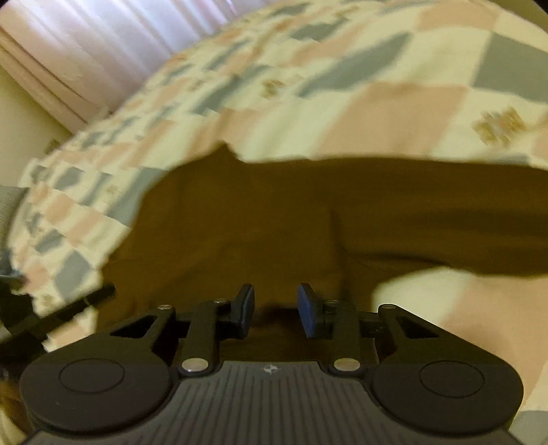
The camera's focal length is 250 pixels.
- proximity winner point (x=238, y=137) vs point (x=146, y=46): point (x=238, y=137)
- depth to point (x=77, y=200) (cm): 59.5
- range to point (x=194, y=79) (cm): 58.9
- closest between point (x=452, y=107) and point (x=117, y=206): point (x=452, y=107)
